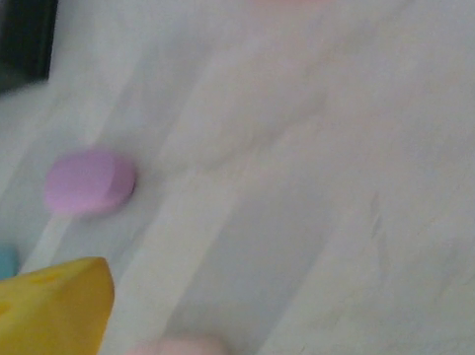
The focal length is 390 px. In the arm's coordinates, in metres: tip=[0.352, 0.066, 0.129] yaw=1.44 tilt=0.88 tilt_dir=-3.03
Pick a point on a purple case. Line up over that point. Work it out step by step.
Purple case: pixel (90, 179)
Going straight down, the gripper lands at: (366, 283)
Gap right in the image: about -0.165 m
Gap up in the image: about 0.062 m
Image right, in the arm's axes = (cos(yaw), sin(yaw)) = (cos(1.44), sin(1.44)) = (0.130, 0.991)
Image up, in the arm's axes = (-sin(yaw), cos(yaw)) = (-0.991, 0.130)
Move = gap right * image right + gap up * image up = -0.165 * (0.130, 0.991) + 0.062 * (-0.991, 0.130) = (-0.083, -0.155) m
New position = tip + move = (0.352, 0.066) + (-0.083, -0.155) = (0.269, -0.089) m
Length of the move = sqrt((-0.083)^2 + (-0.155)^2) = 0.176 m
Lined up before the move (within 0.02 m)? 0.176 >= 0.02, so no
